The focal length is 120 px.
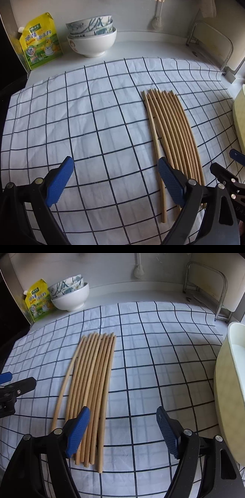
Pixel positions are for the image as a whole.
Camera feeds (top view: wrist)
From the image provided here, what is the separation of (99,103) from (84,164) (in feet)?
0.361

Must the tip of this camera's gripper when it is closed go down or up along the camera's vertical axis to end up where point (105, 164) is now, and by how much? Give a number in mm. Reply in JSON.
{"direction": "down", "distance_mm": 21}

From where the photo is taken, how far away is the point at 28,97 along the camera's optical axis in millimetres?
203

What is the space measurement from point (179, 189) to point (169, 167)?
27 millimetres

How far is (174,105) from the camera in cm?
21.2

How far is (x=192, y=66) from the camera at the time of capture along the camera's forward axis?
0.267 m

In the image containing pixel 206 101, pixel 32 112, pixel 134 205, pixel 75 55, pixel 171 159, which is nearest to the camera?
pixel 134 205

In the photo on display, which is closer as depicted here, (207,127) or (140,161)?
(140,161)

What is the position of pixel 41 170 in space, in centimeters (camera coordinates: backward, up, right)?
(-14.3, -7.9, -13.4)

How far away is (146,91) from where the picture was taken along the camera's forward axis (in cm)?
22.6

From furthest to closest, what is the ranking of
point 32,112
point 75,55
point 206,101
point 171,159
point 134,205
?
1. point 75,55
2. point 206,101
3. point 32,112
4. point 171,159
5. point 134,205

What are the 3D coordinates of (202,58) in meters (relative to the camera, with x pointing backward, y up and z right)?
(-0.351, 0.280, 0.348)

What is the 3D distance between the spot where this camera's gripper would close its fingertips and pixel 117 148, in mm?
42

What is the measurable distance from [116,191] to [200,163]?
0.149 m

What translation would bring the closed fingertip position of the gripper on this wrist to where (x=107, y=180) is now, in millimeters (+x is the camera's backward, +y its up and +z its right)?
(-19, -43, -12)

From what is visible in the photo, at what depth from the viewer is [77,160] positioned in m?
0.159

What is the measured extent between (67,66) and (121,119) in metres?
0.223

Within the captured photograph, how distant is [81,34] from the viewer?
194mm

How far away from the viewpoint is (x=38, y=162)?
0.486 ft

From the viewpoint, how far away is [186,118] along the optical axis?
0.660ft

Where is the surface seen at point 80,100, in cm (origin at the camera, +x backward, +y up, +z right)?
(-20.9, 4.3, -8.1)

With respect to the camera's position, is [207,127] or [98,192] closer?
[98,192]

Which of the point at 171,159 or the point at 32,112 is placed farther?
the point at 32,112

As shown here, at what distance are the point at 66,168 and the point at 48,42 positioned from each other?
36.7cm

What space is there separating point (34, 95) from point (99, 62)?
171 mm

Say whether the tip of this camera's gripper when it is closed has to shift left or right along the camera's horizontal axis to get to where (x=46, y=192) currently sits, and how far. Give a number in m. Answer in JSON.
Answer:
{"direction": "left", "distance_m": 0.045}

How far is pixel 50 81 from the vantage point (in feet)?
0.716
